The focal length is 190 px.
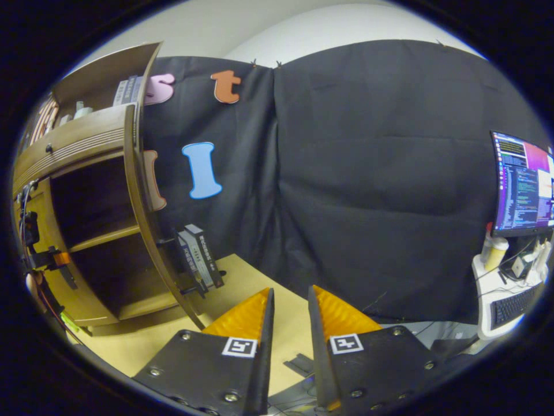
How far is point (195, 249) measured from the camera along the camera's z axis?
0.642 meters

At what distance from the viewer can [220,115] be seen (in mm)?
935

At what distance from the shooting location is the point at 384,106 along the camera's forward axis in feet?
1.958

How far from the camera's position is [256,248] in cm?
118.5

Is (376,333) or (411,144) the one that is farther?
(411,144)

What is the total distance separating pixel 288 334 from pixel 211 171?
92.4 centimetres

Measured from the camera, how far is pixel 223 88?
907 millimetres

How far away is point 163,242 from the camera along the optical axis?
217 millimetres

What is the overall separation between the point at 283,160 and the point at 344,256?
754 mm

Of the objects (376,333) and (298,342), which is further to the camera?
(298,342)

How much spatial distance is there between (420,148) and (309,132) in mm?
610

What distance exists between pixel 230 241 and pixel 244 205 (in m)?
0.260

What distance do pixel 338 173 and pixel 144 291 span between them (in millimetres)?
1037

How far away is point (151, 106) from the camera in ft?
2.062

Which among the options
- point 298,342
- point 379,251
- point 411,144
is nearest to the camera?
point 298,342

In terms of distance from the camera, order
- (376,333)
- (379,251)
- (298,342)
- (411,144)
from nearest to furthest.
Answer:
(376,333) < (298,342) < (411,144) < (379,251)

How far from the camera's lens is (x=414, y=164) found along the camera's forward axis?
0.578 m

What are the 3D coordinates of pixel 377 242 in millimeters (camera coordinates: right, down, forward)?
(484, 190, 781)

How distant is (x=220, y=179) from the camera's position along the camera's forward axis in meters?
1.001

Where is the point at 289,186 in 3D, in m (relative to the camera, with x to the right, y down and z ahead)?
(0.078, -0.151, 1.155)

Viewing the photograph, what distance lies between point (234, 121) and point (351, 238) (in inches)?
40.24

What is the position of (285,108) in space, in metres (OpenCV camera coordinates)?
(0.050, -0.738, 1.054)
